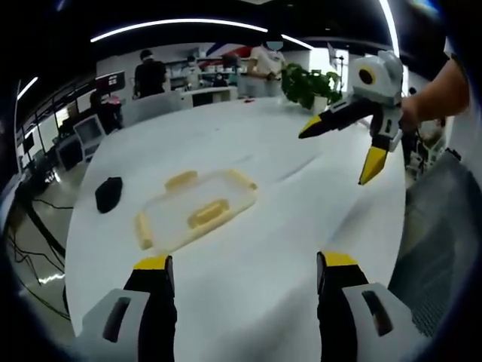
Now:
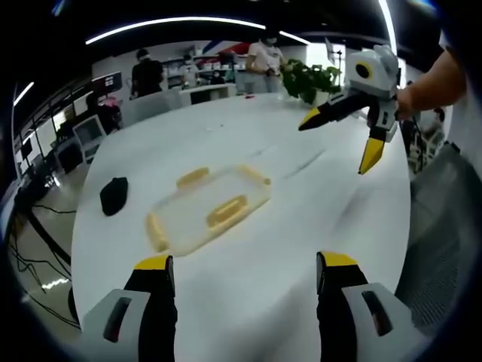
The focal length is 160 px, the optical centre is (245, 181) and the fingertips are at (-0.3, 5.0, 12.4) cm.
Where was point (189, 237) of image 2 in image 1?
[172, 237]
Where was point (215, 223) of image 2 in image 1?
[196, 225]
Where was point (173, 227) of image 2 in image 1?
[158, 227]
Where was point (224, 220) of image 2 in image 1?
[205, 222]
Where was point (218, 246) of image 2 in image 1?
[201, 247]
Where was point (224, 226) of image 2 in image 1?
[205, 228]
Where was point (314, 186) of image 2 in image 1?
[303, 193]
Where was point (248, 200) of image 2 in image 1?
[230, 204]
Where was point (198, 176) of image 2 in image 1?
[186, 179]
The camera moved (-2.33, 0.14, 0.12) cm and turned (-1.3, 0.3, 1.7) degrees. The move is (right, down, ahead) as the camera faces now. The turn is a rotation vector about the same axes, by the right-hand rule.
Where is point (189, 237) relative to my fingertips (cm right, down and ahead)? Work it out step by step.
Match in image 1: (172, 237)
Lens distortion: too large to triangulate
Estimated depth ≈ 19.1 cm
Right of the camera ≈ -7.3 cm
Down from the camera ≈ 7.2 cm
From the fingertips = (right, down, depth) - fingertips = (-7.3, 7.2, 19.1) - (-0.3, 5.0, 12.4) = (-7.0, 2.2, 6.7) cm
Is that point where the fingertips would close? no
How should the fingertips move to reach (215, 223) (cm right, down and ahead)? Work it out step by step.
Match in image 1: (196, 225)
Lens distortion: too large to triangulate
Estimated depth ≈ 18.6 cm
Right of the camera ≈ -3.6 cm
Down from the camera ≈ 5.1 cm
From the fingertips = (right, down, depth) - fingertips = (-3.6, 5.1, 18.6) - (-0.3, 5.0, 12.4) = (-3.3, 0.1, 6.2) cm
Is that point where the fingertips would close? no
